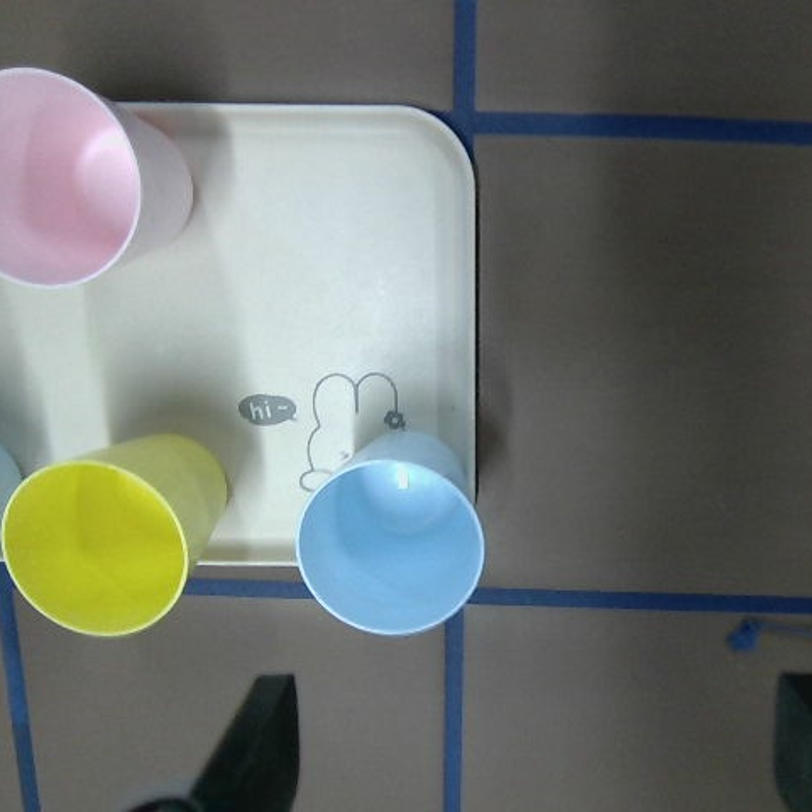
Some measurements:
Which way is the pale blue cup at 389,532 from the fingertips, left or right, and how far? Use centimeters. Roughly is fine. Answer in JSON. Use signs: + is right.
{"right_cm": -6}
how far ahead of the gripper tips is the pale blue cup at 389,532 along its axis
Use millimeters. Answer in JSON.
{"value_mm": 235}
